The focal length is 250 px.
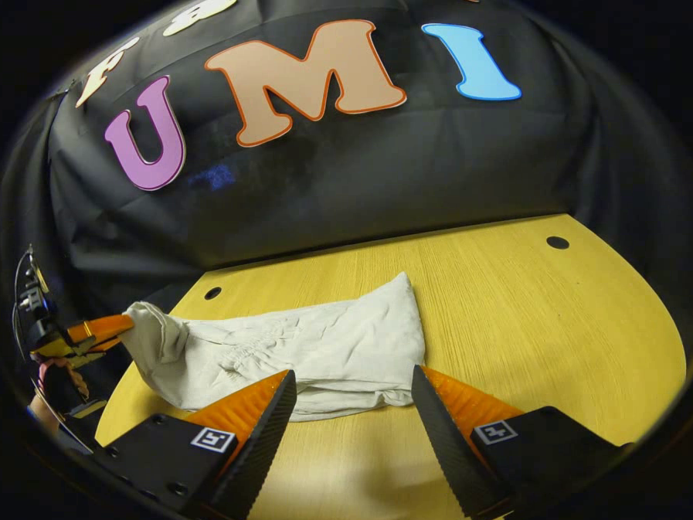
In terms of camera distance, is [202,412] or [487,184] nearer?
[202,412]

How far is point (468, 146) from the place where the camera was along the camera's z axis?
427 millimetres

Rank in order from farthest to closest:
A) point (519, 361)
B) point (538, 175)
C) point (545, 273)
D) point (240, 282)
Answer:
point (240, 282)
point (538, 175)
point (545, 273)
point (519, 361)

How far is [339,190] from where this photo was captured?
0.511 metres

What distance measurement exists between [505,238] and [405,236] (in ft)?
0.812

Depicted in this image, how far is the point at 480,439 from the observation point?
0.060m

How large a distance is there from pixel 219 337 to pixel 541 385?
1.720 feet

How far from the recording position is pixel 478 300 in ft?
1.155

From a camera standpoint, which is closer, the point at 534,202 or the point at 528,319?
the point at 528,319

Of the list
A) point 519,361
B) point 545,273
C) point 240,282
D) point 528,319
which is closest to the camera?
point 519,361

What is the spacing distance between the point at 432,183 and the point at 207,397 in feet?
2.026

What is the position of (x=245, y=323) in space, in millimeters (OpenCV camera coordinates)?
(-200, 139, 446)

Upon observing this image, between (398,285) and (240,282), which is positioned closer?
(398,285)

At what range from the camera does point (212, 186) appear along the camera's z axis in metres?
0.495

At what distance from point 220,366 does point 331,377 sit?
21.2cm

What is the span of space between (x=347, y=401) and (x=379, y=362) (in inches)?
2.70

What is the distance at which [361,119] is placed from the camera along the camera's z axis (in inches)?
16.62

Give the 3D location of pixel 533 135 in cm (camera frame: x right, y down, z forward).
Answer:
(42.7, -33.4, 37.7)

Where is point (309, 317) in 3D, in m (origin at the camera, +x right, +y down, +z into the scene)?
(-0.063, 0.109, 0.408)

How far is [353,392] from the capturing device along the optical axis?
256 mm

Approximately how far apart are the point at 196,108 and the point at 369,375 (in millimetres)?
643

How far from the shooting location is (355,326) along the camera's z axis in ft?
1.063

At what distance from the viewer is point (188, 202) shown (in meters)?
0.510
